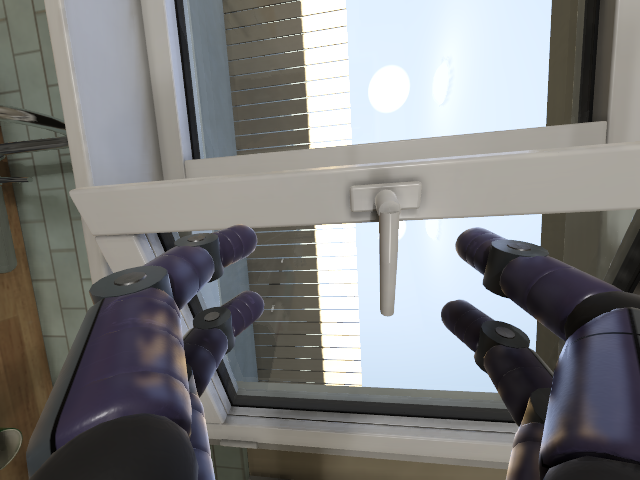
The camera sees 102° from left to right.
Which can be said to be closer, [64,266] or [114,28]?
[114,28]

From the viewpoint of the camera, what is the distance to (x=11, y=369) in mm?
615

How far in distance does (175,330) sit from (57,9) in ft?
1.77

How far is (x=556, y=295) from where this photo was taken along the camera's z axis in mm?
80

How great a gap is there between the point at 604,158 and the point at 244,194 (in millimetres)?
340

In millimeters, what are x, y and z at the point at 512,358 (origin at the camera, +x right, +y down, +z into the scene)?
(80, 50, 108)

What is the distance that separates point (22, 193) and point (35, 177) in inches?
2.29

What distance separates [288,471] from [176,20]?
101.6 centimetres

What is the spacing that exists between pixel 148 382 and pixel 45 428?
0.045 feet

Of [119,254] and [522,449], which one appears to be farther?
[119,254]

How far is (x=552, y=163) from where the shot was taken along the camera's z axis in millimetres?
235

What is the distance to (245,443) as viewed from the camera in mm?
533

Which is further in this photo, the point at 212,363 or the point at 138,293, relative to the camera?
the point at 212,363

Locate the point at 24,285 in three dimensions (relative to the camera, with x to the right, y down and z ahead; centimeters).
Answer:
(-74.1, 11.4, 64.5)

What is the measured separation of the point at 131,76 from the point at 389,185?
0.50 metres

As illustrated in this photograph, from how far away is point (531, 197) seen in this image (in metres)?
0.25

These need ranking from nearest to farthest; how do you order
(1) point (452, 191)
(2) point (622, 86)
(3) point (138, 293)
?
(3) point (138, 293) → (1) point (452, 191) → (2) point (622, 86)

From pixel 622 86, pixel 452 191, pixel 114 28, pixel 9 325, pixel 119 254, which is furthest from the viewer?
pixel 9 325

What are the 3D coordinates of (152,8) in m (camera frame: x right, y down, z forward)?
(-0.308, -0.426, 0.473)

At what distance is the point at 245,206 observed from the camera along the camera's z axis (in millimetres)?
289

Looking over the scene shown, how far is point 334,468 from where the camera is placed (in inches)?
23.85

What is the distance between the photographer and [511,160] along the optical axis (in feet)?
0.78

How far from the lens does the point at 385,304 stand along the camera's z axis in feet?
0.89
